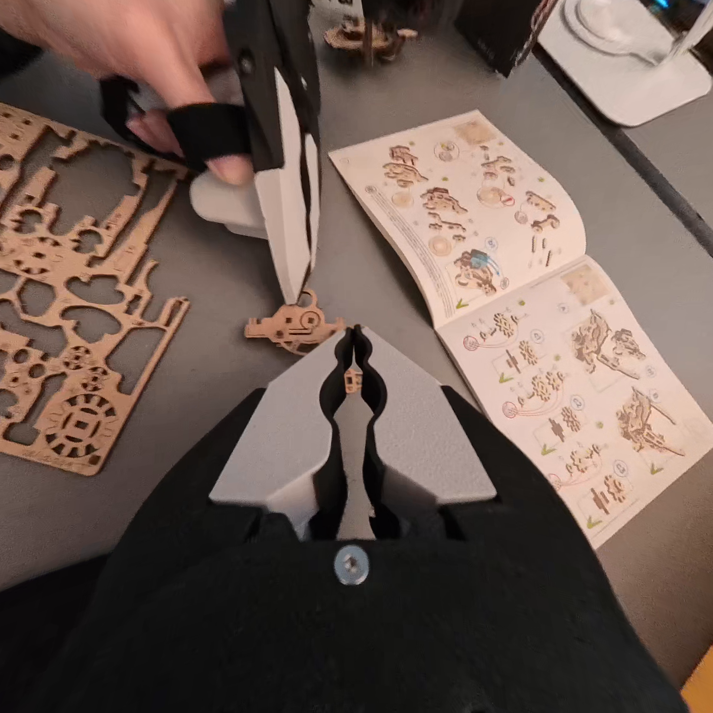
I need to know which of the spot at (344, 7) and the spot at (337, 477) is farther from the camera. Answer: The spot at (344, 7).
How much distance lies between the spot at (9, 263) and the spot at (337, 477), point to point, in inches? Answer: Roughly 8.6 inches.
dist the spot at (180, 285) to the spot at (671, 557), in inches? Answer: Roughly 13.0 inches.
